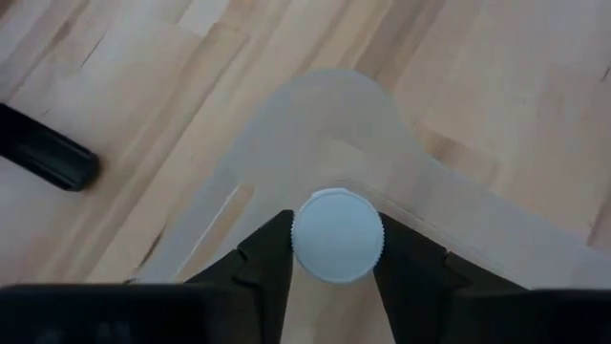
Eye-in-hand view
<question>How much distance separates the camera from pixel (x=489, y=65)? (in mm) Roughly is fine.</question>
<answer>About 163 mm</answer>
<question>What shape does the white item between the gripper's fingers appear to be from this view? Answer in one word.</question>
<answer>Round</answer>
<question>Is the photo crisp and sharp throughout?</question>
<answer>No, it looks somewhat soft and blurry, especially along the bottom edge.</answer>
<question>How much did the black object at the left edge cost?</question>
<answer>Can't tell from the photo.</answer>
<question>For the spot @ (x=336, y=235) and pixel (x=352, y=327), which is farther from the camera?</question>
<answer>Pixel (x=352, y=327)</answer>
